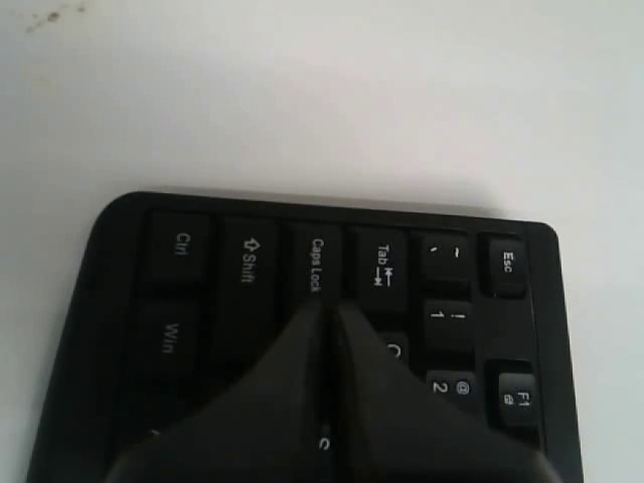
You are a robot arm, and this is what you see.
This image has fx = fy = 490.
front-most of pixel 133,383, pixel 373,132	pixel 133,383
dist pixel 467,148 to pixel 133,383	5.2 inches
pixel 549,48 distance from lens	7.8 inches
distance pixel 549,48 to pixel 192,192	5.9 inches
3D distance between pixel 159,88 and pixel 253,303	3.3 inches
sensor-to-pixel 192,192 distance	6.3 inches
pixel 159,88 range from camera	6.6 inches
